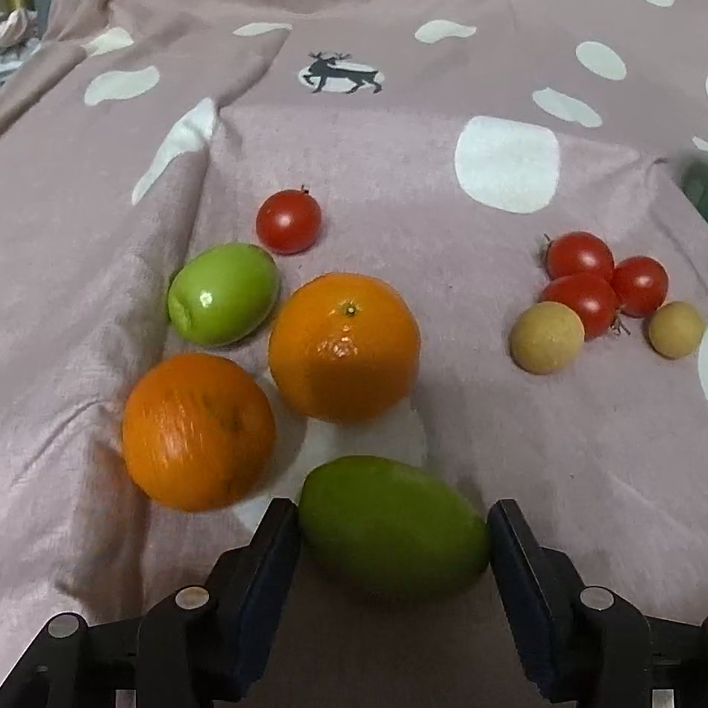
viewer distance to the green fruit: 9.8 centimeters
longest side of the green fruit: 4.8 centimeters
